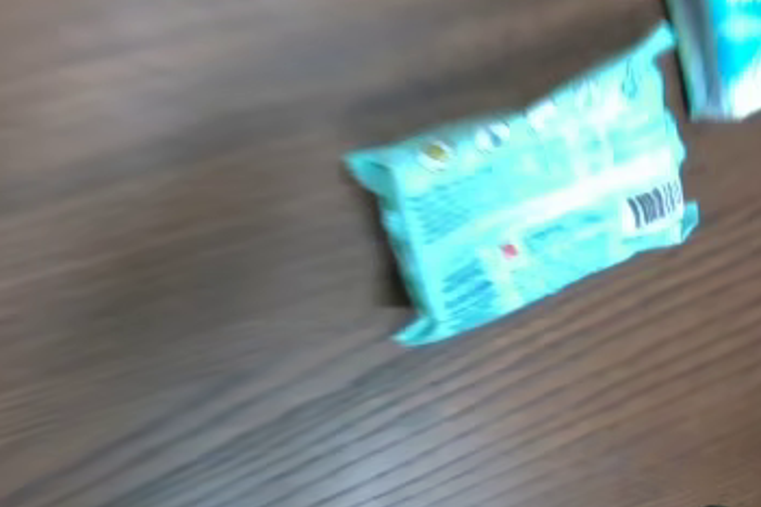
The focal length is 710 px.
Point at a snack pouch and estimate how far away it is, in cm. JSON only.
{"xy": [532, 193], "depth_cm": 24.2}
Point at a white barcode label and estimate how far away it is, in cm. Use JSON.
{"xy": [651, 211], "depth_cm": 25.3}
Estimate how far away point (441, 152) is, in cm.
23.0
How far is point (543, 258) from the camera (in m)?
0.250
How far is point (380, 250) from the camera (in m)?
0.265
